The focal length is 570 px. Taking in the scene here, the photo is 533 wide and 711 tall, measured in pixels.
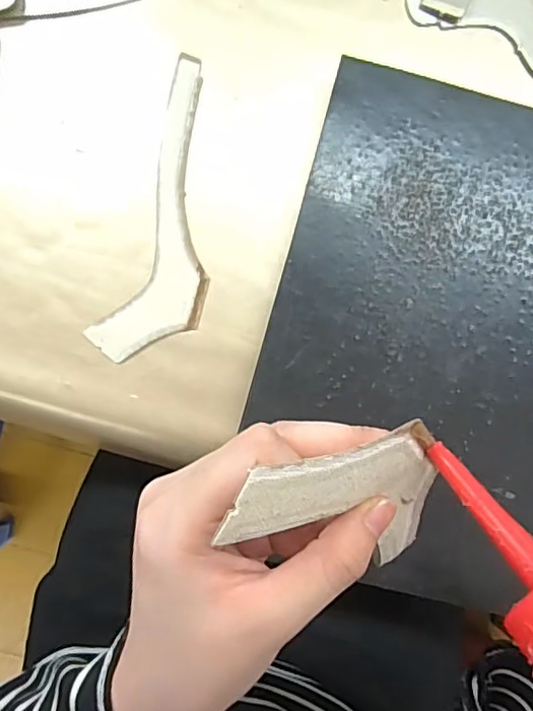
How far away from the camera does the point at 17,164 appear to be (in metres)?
0.372

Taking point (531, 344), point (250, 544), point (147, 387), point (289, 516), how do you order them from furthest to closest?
point (147, 387) > point (531, 344) > point (250, 544) > point (289, 516)

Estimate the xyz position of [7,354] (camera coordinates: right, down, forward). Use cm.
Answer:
(-15.9, 0.0, 36.9)

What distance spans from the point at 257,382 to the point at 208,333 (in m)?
0.051

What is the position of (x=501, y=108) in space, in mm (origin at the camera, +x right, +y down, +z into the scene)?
(141, -148, 338)

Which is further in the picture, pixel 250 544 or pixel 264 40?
pixel 264 40

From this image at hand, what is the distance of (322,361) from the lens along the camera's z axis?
0.338m

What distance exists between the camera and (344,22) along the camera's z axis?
1.192 feet

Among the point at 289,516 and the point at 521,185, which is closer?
the point at 289,516

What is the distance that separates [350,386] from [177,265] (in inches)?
5.21

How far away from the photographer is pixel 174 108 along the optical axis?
36.8 centimetres

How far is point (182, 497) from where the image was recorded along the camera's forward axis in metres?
0.179

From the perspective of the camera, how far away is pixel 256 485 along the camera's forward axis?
15.1 cm

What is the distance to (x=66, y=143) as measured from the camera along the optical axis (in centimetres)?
37.2

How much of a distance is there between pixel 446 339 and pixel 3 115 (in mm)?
305

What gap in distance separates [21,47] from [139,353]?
200 millimetres

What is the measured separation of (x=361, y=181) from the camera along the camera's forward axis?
0.337m

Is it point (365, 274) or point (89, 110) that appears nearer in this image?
point (365, 274)

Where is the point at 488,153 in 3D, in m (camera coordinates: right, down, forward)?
(0.134, -0.121, 0.337)

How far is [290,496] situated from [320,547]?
3.3 cm

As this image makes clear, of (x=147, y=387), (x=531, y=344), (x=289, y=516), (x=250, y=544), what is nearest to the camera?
(x=289, y=516)

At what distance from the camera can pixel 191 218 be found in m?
0.366

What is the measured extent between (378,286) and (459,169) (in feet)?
0.282
